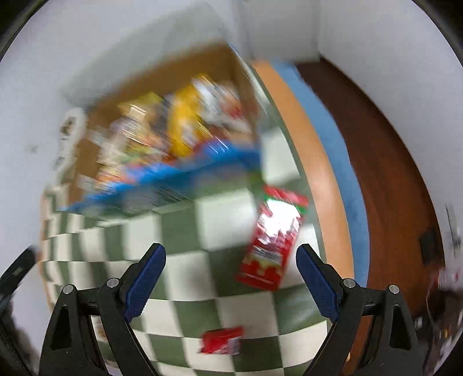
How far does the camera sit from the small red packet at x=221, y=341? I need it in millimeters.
184 mm.
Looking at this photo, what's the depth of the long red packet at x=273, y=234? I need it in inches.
I'd say 9.0 in.
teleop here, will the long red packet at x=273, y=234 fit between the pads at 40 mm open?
No.
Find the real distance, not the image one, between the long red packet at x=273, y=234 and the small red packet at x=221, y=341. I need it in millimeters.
It's about 169 mm.
